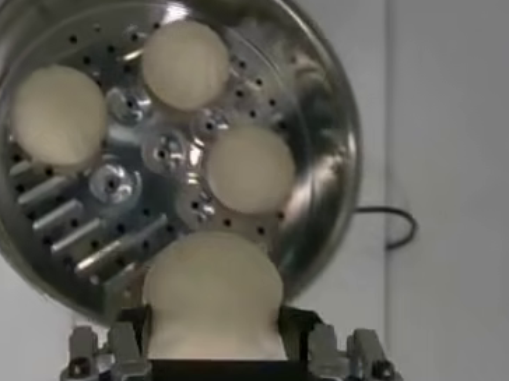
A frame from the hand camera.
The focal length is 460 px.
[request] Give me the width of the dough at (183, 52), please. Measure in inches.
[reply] Best guess: 3 inches.
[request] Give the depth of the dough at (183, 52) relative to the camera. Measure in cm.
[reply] Its depth is about 37 centimetres.
